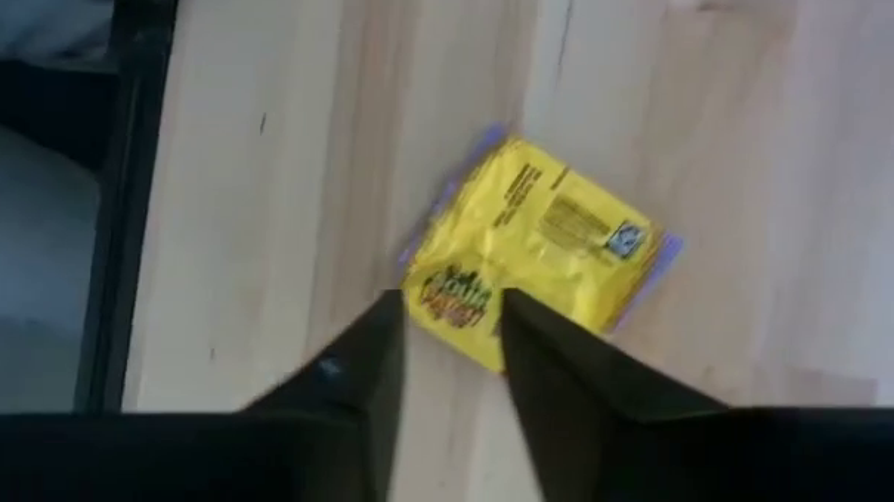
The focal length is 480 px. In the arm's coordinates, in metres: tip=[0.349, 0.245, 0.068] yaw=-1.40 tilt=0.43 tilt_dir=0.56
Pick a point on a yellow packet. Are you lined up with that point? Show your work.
Yellow packet: at (540, 259)
Going straight down, the gripper lands at: (478, 293)
Gap right in the picture ≈ 0.021 m
Gap up in the picture ≈ 0.012 m
Picture right, in the arm's axes = (cos(yaw), sin(yaw)) = (cos(-1.40), sin(-1.40)) = (0.170, -0.985)
Picture up, in the arm's axes = (-sin(yaw), cos(yaw)) = (0.985, 0.170)
Move = gap right × picture right + gap up × picture up = 0.021 × (0.170, -0.985) + 0.012 × (0.985, 0.170) = (0.015, -0.019) m
Goal = tip + move = (0.349, 0.245) + (0.015, -0.019) = (0.364, 0.226) m
Distance to move = √(0.015² + (-0.019)²) = 0.024 m
Lined up (within 0.02 m)? 0.024 ≥ 0.02, so no
